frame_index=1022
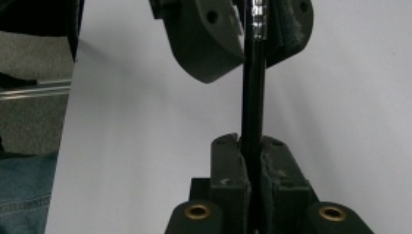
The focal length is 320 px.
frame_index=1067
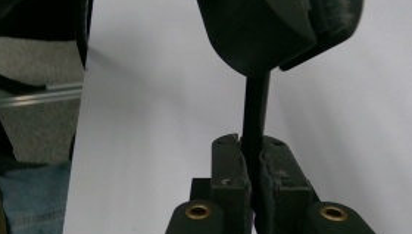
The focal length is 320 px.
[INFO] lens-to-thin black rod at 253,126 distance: 9 cm
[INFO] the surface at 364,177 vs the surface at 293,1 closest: the surface at 293,1
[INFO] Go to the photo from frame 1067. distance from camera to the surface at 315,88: 27 cm
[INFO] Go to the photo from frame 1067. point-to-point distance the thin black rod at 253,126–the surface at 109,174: 16 cm
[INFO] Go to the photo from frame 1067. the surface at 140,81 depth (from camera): 29 cm
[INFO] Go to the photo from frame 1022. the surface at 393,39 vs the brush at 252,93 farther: the surface at 393,39
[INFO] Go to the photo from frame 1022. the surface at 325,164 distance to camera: 22 cm
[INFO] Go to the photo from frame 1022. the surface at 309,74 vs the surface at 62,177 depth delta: 6 cm
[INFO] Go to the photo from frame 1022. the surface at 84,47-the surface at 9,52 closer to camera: the surface at 84,47
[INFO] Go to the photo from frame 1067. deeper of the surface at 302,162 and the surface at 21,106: the surface at 21,106
